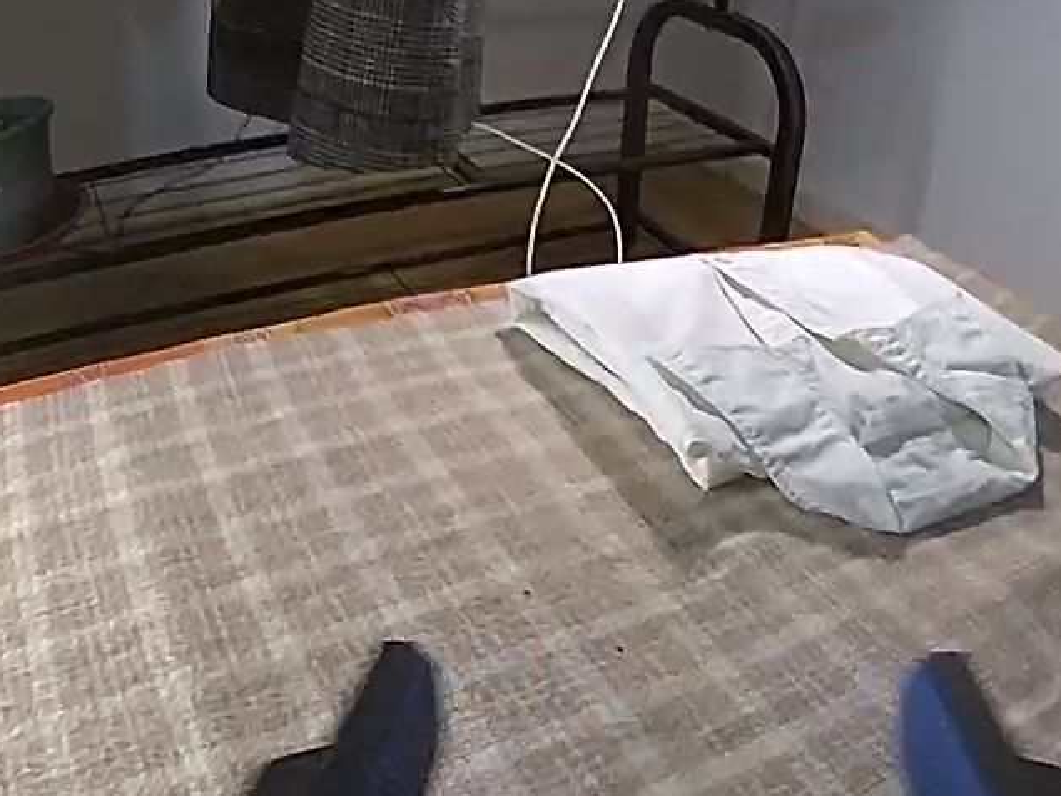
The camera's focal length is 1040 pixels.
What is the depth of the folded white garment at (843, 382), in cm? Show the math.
Actual size ≈ 26.5 cm
Edge pixels: (513, 296), (1038, 434)
Size in the image = sqrt((1038 - 513)^2 + (434 - 296)^2) = 543 px
Distance from the camera = focal length * actual size / size in the image = 1040 * 26.5 / 543 = 50.8 cm
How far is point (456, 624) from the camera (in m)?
0.32
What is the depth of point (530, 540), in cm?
36.4
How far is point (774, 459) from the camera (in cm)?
42.8
